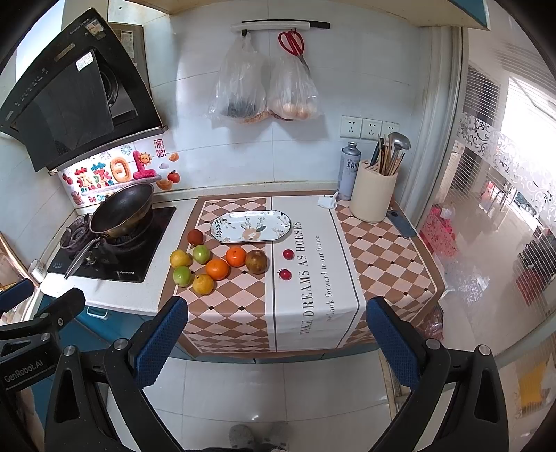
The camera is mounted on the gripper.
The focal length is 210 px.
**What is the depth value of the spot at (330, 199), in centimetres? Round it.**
87 centimetres

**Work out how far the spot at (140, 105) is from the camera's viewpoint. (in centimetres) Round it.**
53 centimetres

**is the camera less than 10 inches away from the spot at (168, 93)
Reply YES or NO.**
NO

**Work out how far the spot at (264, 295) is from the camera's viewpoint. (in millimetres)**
569 millimetres

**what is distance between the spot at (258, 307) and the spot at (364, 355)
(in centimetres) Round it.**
98 centimetres

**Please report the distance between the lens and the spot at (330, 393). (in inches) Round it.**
37 inches

